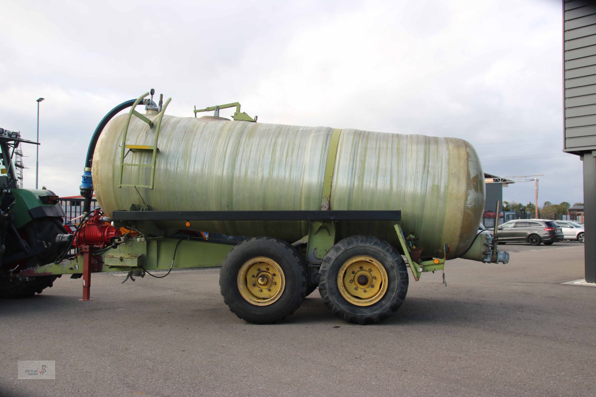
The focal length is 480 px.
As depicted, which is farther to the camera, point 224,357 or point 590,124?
point 590,124

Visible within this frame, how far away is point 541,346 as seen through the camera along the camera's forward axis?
5059 mm

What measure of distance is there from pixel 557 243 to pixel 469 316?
2480 cm

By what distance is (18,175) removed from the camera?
319 inches

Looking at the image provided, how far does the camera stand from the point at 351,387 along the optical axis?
3811 mm

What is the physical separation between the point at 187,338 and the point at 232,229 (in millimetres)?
1849

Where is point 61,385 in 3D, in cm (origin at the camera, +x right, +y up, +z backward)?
(-192, -152, -388)

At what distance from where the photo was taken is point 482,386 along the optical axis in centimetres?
382

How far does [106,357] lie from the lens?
15.3ft

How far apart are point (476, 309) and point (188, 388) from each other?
503cm

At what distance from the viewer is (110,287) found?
9.37m

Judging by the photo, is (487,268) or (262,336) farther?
(487,268)

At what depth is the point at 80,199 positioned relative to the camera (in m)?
14.3

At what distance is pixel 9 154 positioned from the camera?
25.9 feet

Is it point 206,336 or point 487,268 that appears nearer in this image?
point 206,336

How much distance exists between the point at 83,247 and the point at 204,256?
1717 mm

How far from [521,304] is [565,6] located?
6644mm

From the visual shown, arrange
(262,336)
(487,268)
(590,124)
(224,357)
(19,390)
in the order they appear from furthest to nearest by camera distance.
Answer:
1. (487,268)
2. (590,124)
3. (262,336)
4. (224,357)
5. (19,390)

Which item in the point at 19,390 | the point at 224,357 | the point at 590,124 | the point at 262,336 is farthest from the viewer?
the point at 590,124

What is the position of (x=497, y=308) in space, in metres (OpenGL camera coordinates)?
(3.08, -1.70, -7.37)

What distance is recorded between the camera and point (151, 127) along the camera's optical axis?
22.1ft

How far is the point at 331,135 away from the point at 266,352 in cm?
319

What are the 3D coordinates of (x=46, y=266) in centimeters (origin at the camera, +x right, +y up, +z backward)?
(-374, -102, -708)
